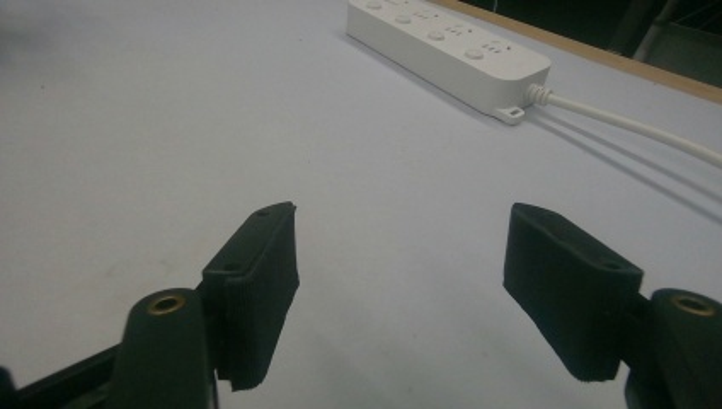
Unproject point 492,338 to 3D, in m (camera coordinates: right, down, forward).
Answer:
(0.058, 0.059, 0.161)

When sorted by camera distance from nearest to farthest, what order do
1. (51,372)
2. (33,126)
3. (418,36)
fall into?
(51,372) < (33,126) < (418,36)

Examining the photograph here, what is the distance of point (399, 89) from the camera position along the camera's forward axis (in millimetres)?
312

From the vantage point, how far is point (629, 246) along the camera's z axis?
8.05 inches

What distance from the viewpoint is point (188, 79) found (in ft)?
0.997

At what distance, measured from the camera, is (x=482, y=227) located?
207 millimetres

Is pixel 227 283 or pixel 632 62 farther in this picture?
pixel 632 62

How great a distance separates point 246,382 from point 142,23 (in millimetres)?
432

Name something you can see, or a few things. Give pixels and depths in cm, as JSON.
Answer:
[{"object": "power strip", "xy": [446, 51], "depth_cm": 29.3}]

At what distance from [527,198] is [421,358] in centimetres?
12.6

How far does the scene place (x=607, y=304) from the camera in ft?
0.225

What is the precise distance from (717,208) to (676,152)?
59mm

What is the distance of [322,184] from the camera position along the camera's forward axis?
22.4 cm

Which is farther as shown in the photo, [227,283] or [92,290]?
[92,290]

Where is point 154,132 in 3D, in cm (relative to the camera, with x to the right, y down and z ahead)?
(-14.0, -4.9, 25.0)

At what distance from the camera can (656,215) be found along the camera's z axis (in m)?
0.224

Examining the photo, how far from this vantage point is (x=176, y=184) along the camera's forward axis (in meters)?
0.216

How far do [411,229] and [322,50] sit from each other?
23.3cm
